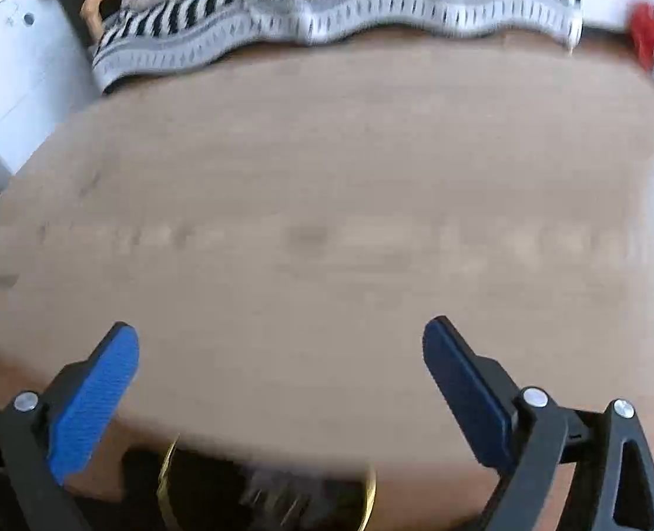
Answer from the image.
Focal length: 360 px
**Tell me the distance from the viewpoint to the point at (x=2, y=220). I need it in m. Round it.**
0.40

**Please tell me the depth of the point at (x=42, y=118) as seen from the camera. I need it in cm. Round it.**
108

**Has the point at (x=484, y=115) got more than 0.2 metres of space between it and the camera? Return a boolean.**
True

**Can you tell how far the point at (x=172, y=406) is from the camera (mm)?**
223

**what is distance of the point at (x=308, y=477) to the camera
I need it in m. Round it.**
0.39

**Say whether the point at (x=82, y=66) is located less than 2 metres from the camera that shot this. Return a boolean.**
True

